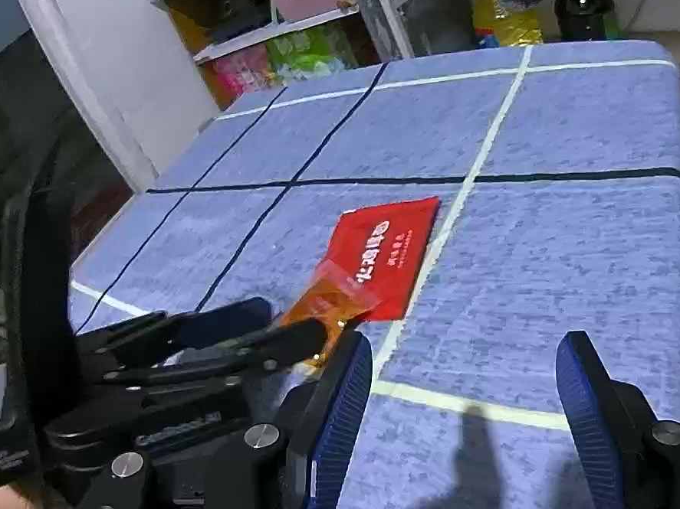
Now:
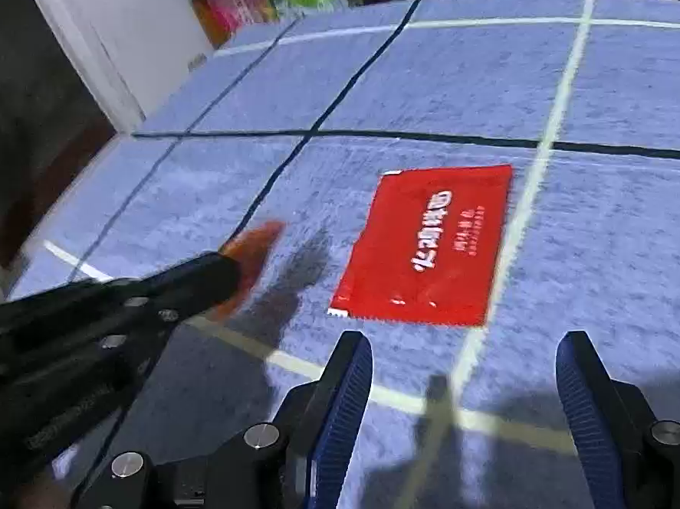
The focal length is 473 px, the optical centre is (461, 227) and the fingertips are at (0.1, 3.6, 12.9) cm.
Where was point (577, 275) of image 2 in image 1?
[479, 278]
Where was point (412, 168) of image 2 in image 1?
[364, 206]
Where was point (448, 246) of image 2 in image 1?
[383, 262]
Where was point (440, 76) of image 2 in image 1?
[395, 130]
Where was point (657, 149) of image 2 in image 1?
[561, 173]
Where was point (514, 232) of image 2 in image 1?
[435, 249]
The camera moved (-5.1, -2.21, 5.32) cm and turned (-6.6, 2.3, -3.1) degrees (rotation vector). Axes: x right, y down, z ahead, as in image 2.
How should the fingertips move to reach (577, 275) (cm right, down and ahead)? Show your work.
In image 1: (479, 278)
Lens distortion: small
Without the rotation = (479, 278) rotated by (6.6, -2.3, 3.1) degrees = (459, 224)
Disparity in x = 459 - 577 = -118 px
Pixels from centre = 459 - 461 = -2 px
Depth = (focal length · move right - pixels from centre · move ahead) / disparity = (473 · (-5.1) - (-2) · 5.32) / (-118) = (-2412.3 - (-10.64)) / (-118) = -2401.66 / (-118) = 20.4 cm
Right of the camera = (x - centre x) · depth / focal length = (577 - 461) · 20.4 / 473 = 5.0 cm
Down from the camera = (y - centre y) · depth / focal length = (275 - 227) · 20.4 / 473 = 2.1 cm
From the fingertips = (right, down, depth) - fingertips = (5.0, 2.1, 20.4) - (0.1, 3.6, 12.9) = (4.9, -1.5, 7.5) cm
Is that point where the fingertips would close? no
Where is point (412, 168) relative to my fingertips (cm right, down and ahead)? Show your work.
In image 1: (364, 206)
Lens distortion: small
Without the rotation = (364, 206) rotated by (6.6, -2.3, 3.1) degrees = (345, 145)
Disparity in x = 345 - 412 = -67 px
Pixels from centre = 345 - 461 = -116 px
Depth = (focal length · move right - pixels from centre · move ahead) / disparity = (473 · (-5.1) - (-116) · 5.32) / (-67) = (-2412.3 - (-617.12)) / (-67) = -1795.18 / (-67) = 26.8 cm
Right of the camera = (x - centre x) · depth / focal length = (412 - 461) · 26.8 / 473 = -2.8 cm
Down from the camera = (y - centre y) · depth / focal length = (168 - 227) · 26.8 / 473 = -3.3 cm
From the fingertips = (right, down, depth) - fingertips = (-2.8, -3.3, 26.8) - (0.1, 3.6, 12.9) = (-2.9, -6.9, 13.9) cm
Is that point where the fingertips would close? no
